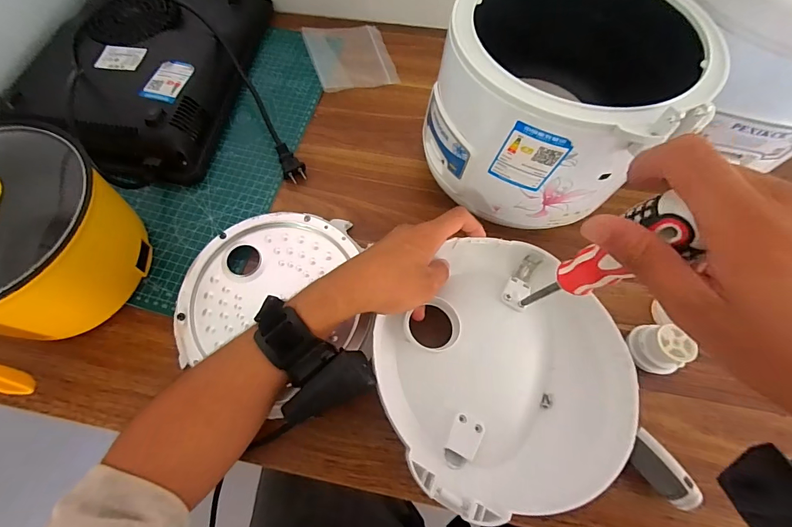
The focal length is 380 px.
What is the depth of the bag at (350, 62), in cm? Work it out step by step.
Edge pixels: (301, 28), (399, 81)
Real span ≈ 15.9 cm
Apparent span = sqrt((399 - 301)^2 + (81 - 28)^2) = 111 px
Depth = focal length * real span / apparent span = 380 * 15.9 / 111 = 54.4 cm
